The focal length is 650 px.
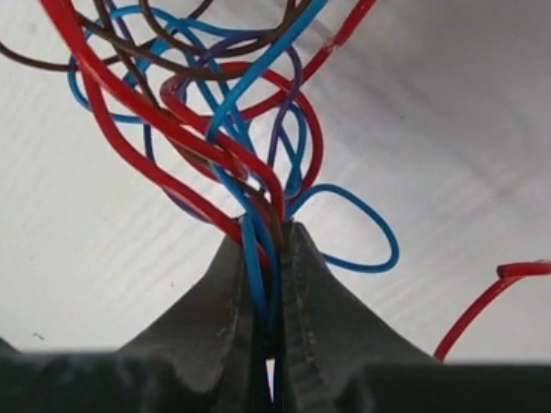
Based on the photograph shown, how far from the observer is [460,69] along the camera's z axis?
151 mm

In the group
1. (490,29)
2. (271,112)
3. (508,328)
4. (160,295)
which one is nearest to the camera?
(490,29)

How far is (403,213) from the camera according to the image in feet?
0.604

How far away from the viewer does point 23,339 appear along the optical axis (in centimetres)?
31.5

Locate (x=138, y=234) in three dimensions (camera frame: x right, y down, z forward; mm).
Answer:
(-50, 10, 234)

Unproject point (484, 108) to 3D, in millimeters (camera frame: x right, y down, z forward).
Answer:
(51, -24, 155)

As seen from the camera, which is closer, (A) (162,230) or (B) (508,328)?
(B) (508,328)

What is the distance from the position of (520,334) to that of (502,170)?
2.33 inches

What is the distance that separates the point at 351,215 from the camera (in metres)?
0.192

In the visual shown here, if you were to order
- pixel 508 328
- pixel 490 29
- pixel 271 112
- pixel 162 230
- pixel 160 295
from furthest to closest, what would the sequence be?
pixel 160 295
pixel 162 230
pixel 508 328
pixel 271 112
pixel 490 29

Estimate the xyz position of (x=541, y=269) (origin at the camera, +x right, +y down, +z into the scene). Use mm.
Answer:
(72, 17, 177)

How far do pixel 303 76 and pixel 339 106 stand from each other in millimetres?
14

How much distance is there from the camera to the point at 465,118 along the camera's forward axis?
0.159 m

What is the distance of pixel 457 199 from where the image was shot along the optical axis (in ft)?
0.572

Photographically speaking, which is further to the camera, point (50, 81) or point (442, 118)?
point (50, 81)

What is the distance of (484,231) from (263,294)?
0.097 meters

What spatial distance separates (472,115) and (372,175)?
3.4cm

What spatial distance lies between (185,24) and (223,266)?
0.082 m

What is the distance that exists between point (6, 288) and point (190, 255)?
110 millimetres

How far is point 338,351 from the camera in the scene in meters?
0.077

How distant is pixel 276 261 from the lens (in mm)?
116

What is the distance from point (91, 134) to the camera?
0.691 feet

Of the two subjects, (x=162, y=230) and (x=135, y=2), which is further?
(x=162, y=230)
